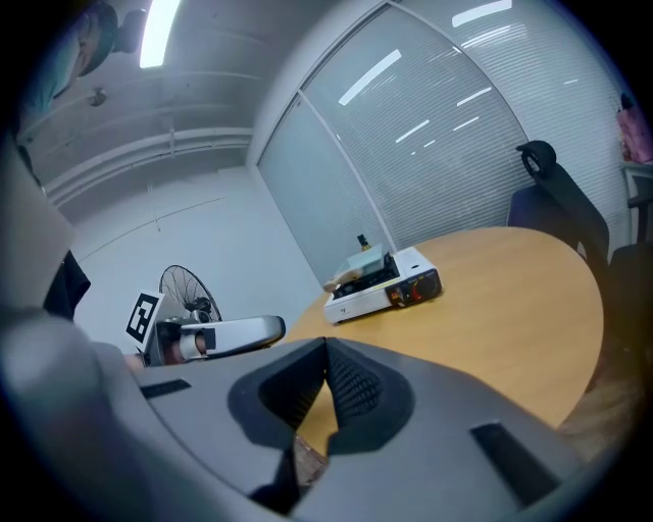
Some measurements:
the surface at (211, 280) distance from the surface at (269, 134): 1.733 m.
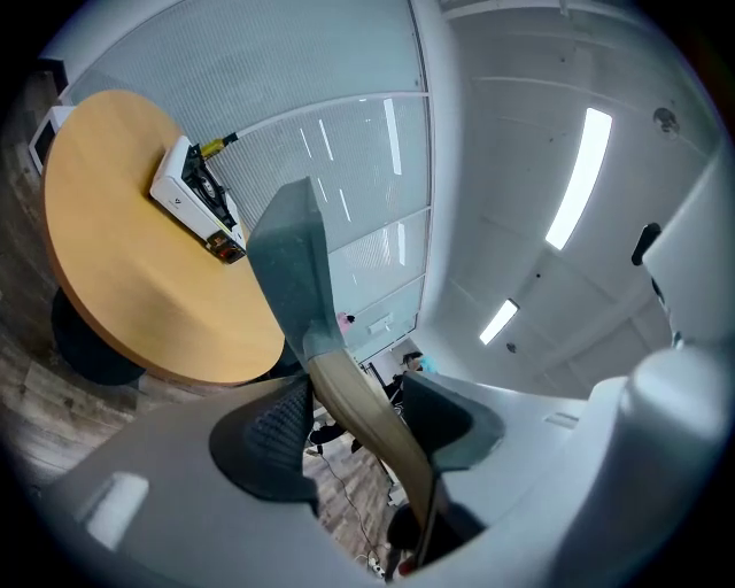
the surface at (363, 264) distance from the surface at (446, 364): 3.215 m.
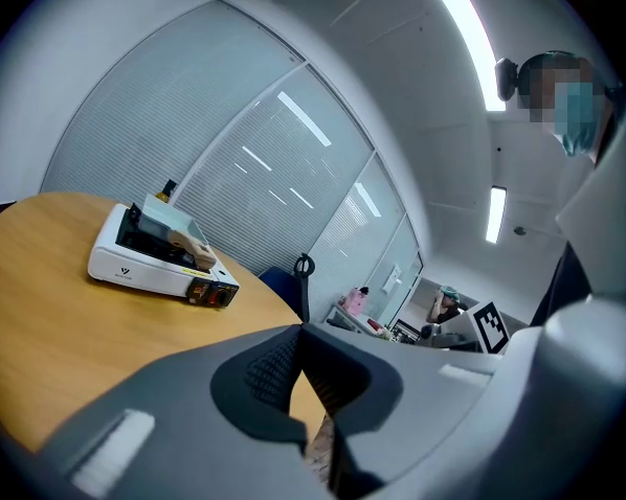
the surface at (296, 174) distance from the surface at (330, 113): 0.669 m.
